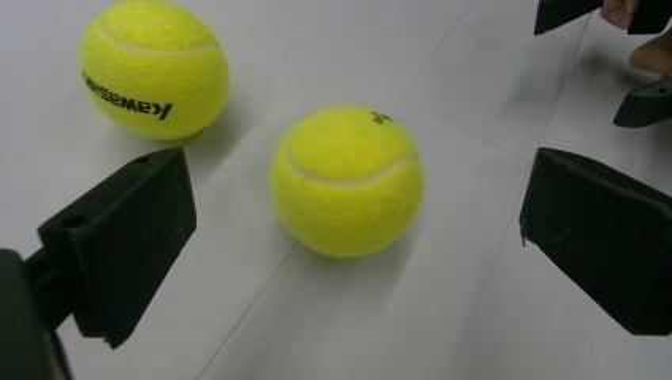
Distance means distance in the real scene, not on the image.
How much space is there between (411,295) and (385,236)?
48 mm

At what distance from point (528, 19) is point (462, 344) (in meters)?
0.278

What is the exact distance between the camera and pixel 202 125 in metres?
0.176

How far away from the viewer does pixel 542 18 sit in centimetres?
21.5

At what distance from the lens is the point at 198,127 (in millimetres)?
176

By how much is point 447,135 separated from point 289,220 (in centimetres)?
13.1

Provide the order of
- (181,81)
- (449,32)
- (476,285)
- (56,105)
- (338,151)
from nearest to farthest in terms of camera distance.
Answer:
(338,151)
(181,81)
(476,285)
(56,105)
(449,32)

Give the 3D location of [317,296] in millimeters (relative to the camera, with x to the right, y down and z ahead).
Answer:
(-8, 50, 162)

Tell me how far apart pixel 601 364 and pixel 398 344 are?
0.325ft

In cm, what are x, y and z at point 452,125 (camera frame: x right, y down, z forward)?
(7.6, -4.2, 22.5)

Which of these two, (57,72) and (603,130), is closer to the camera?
(57,72)

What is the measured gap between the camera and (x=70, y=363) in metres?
0.137

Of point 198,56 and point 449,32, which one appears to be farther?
point 449,32

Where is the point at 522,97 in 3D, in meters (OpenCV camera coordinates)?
(0.134, -0.067, 0.246)

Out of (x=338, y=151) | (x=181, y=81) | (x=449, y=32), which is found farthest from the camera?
(x=449, y=32)

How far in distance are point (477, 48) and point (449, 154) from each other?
4.40 inches

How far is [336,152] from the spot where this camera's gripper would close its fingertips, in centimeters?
2.1

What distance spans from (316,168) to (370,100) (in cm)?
11.7

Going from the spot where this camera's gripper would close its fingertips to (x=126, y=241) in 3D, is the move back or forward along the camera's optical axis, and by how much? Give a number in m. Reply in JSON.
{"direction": "back", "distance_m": 0.042}

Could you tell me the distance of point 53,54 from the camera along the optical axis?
8.42 inches

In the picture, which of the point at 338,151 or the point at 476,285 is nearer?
the point at 338,151

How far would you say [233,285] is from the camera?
16.0 cm

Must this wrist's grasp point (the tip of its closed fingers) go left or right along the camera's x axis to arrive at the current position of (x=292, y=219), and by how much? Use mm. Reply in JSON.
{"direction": "left", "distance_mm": 22}

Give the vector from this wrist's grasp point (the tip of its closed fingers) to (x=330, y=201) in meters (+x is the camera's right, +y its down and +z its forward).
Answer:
(-0.007, 0.009, 0.017)

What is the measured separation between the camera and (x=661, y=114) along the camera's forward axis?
164 mm

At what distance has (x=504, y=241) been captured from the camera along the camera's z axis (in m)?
0.188

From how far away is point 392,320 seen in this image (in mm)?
161
